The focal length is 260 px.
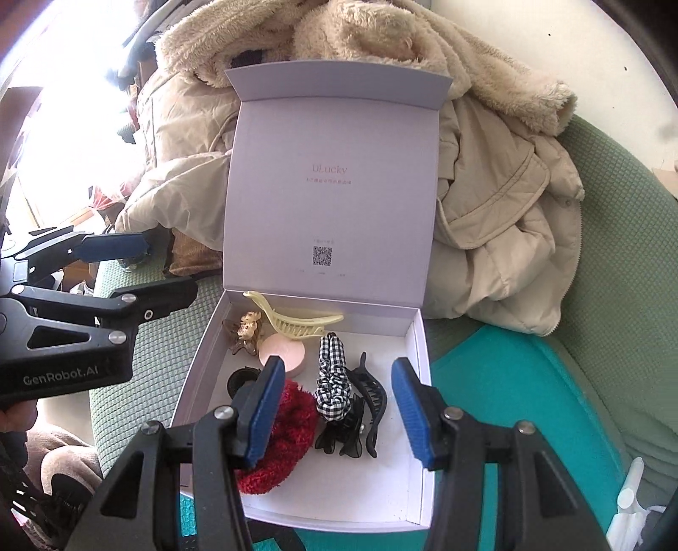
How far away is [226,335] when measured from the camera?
0.286m

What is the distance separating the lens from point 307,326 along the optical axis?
11.26 inches

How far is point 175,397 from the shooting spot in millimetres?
245

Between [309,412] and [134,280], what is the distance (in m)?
0.384

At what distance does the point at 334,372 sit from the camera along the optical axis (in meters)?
0.239

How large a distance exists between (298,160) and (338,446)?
0.294 meters

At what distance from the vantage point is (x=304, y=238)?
0.865 feet

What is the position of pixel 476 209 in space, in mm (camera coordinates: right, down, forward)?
(180, -107, 288)

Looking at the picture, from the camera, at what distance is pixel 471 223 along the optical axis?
282 mm

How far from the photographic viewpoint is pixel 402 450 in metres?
0.221

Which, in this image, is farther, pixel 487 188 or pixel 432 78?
pixel 487 188

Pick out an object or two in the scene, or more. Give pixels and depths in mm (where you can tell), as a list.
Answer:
- checked scrunchie (332, 382): 231 mm
- pale lilac box (417, 373)
- red scrunchie (288, 440): 182 mm
- teal cushion (509, 394): 261 mm
- pink round case (284, 352)

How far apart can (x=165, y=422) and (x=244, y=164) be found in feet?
1.001

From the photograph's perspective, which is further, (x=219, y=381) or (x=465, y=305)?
(x=465, y=305)

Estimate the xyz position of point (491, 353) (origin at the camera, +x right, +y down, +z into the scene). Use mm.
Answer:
(209, 82, 301)

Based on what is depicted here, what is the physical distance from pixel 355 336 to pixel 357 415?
10.7 cm

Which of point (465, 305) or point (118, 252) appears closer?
point (118, 252)

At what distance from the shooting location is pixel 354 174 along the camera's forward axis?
24.5cm
